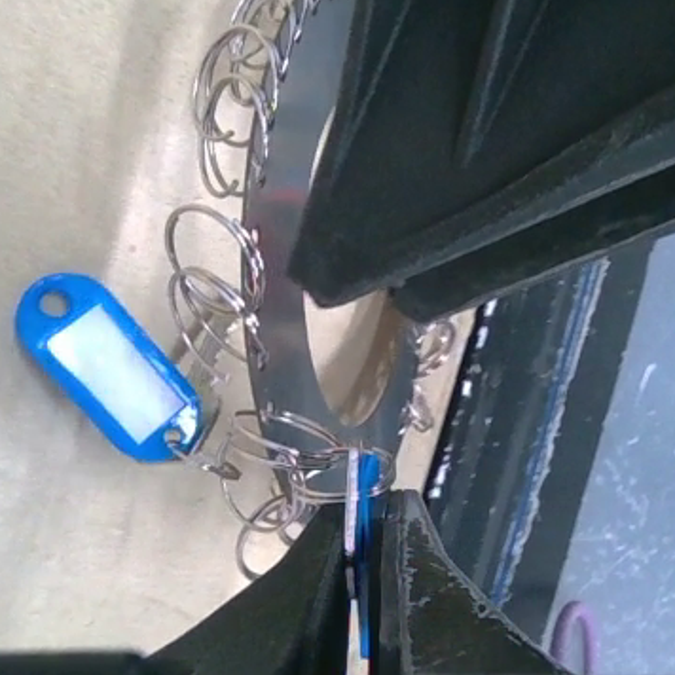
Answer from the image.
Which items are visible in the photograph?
Blue tags, metal rings, a flat metallic band, black gripper jaws.
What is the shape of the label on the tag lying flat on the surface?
The label is rectangular.
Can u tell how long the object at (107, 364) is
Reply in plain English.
I'd put the object at (107, 364) at 2.1 in.
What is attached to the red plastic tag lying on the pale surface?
The tag is blue; a metal ring.
